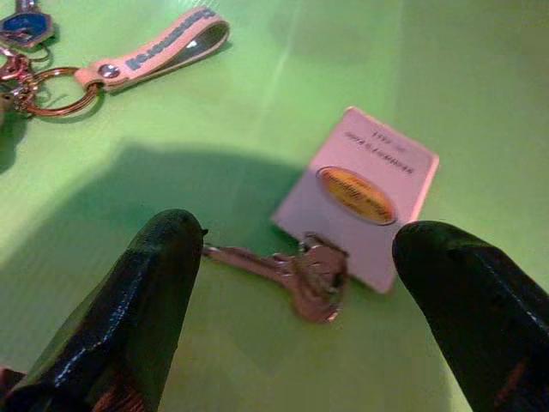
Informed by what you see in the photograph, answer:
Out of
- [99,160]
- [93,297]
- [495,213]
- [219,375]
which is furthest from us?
[495,213]

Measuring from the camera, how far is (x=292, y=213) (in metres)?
0.13

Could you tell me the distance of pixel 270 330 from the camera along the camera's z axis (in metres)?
0.11

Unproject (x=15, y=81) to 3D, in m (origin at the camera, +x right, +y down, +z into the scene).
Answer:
(-0.101, -0.047, 0.132)

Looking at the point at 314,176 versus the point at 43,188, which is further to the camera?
the point at 314,176

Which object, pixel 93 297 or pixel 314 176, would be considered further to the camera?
pixel 314 176

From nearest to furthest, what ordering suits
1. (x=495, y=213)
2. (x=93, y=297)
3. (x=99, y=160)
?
(x=93, y=297), (x=99, y=160), (x=495, y=213)

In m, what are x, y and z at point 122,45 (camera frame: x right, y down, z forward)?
(-0.072, -0.074, 0.160)

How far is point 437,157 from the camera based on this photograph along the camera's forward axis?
0.17 metres

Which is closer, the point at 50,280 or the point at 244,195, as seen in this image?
the point at 50,280

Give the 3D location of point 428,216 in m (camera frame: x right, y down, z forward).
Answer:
(0.068, 0.006, 0.151)

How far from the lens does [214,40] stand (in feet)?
0.55

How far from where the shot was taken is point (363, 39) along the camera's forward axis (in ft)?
0.67

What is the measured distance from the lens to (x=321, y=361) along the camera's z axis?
0.11 metres

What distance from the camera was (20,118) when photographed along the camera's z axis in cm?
13.1

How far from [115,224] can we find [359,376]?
0.10 meters

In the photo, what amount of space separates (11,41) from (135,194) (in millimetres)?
89

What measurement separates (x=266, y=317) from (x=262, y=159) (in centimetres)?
6.6

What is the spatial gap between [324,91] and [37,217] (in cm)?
13.7

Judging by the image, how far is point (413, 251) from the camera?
0.302ft

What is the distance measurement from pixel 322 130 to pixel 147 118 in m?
0.08

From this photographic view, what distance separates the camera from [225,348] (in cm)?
10.7
